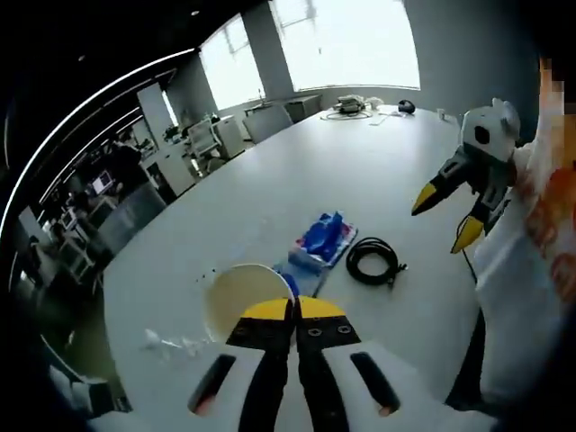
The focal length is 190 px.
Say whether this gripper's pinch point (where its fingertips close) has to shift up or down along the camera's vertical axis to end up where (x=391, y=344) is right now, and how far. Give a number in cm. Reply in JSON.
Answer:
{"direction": "down", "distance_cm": 16.8}

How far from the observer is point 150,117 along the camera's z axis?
3.675 metres

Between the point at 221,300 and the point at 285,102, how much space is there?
268.2cm

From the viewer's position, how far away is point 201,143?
9.172ft

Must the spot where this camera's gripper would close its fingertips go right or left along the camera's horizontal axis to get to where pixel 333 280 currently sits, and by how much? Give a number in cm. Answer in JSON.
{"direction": "right", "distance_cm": 8.3}

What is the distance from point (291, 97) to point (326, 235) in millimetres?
2755

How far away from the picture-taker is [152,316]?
0.358 m

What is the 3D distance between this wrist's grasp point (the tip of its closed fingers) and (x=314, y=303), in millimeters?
25

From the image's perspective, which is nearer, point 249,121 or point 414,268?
point 414,268

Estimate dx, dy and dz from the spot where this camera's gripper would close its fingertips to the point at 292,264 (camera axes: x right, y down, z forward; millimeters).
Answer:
(-1, 58, 278)

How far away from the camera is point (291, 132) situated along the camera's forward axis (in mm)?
1162

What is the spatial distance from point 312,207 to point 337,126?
0.773m

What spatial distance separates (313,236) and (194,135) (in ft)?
10.148

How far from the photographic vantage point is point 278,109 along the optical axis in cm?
144.8

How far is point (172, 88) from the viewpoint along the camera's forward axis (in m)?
4.152

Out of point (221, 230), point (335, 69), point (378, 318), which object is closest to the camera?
point (378, 318)

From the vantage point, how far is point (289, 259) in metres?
0.413

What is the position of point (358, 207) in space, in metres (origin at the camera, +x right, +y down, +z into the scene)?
(0.179, -0.018, 0.504)

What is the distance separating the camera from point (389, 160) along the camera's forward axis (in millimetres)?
655

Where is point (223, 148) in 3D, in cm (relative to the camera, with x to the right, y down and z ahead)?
(-124.4, -117.1, 308.6)

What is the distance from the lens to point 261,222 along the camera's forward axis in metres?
0.551

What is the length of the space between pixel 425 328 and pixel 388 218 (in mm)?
291

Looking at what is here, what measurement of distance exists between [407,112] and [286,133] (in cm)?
96.7

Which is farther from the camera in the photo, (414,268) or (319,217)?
(319,217)

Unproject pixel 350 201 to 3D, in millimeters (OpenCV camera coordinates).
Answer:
(164, -37, 531)

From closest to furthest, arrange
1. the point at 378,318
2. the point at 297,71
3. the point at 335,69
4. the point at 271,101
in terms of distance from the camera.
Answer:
the point at 378,318 < the point at 335,69 < the point at 297,71 < the point at 271,101

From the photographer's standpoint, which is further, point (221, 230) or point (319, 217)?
point (221, 230)
